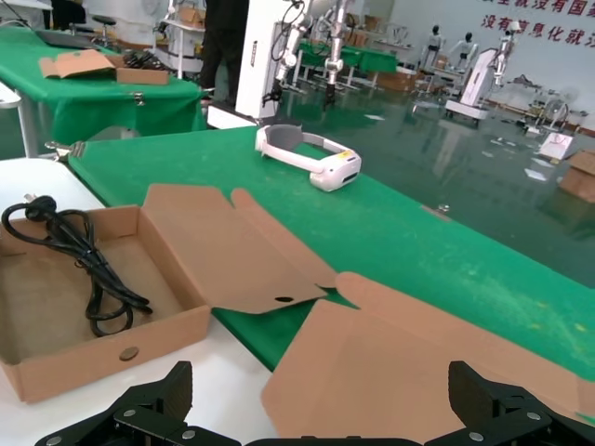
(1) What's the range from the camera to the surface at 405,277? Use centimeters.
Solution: 58 cm.
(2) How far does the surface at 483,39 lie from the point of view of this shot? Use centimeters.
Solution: 489 cm.
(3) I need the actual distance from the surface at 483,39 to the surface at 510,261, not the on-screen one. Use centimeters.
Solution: 537 cm.
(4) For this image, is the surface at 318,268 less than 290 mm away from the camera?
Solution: No.
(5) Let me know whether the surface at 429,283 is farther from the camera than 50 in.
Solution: No.
